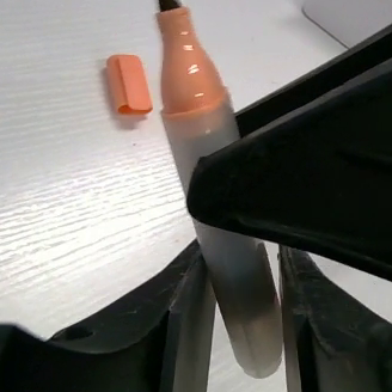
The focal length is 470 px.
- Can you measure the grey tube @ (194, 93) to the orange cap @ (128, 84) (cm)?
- 21.1 centimeters
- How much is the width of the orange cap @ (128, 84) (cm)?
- 2.2 centimeters
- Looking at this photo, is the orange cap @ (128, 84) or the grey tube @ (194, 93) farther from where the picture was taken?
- the orange cap
